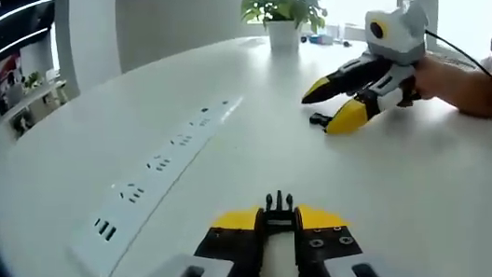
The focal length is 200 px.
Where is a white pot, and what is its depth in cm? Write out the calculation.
Position in the image: (284, 35)
Edge pixels: (269, 36), (299, 36)
Size in pixels = 299 − 269 = 30 px
True size ≈ 12.4 cm
Depth = focal length × true size ÷ size in pixels = 200 × 12.4 ÷ 30 = 82.7 cm
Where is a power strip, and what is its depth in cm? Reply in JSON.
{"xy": [122, 208], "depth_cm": 11.3}
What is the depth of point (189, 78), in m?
0.436
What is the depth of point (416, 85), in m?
0.211
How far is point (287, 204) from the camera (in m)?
0.132
